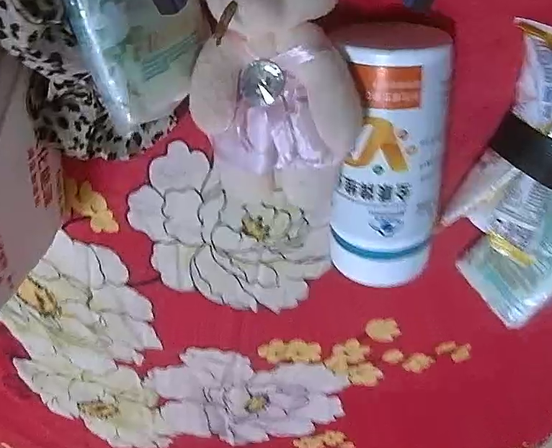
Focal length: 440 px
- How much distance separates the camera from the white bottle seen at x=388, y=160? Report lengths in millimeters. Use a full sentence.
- The estimated depth of the white bottle seen at x=388, y=160 from the camera is 156 mm.
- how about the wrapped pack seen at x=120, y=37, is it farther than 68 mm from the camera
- Yes
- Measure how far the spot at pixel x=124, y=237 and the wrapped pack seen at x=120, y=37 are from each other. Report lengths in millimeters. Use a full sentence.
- Between the spot at pixel x=124, y=237 and the wrapped pack seen at x=120, y=37, the distance is 128 mm.
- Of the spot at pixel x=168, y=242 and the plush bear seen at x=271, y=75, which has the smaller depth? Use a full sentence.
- Between the spot at pixel x=168, y=242 and the plush bear seen at x=271, y=75, the one more in the foreground is the plush bear seen at x=271, y=75.
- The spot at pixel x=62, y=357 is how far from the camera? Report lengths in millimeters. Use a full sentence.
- The camera is separated from the spot at pixel x=62, y=357 by 317 mm.
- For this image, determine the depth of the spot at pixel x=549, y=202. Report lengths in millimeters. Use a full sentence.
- The camera's distance to the spot at pixel x=549, y=202 comes out to 176 mm.
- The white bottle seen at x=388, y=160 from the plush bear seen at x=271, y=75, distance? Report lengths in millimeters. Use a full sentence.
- The white bottle seen at x=388, y=160 and the plush bear seen at x=271, y=75 are 52 mm apart.
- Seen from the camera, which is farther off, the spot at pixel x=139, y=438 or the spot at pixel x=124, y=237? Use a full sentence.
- Of the spot at pixel x=139, y=438 and the spot at pixel x=124, y=237, the more distant from the viewpoint is the spot at pixel x=139, y=438.
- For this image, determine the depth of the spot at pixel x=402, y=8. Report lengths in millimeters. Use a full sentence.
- The photo places the spot at pixel x=402, y=8 at a depth of 152 mm.
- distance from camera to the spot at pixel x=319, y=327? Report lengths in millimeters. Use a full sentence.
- The camera depth at the spot at pixel x=319, y=327 is 277 mm.
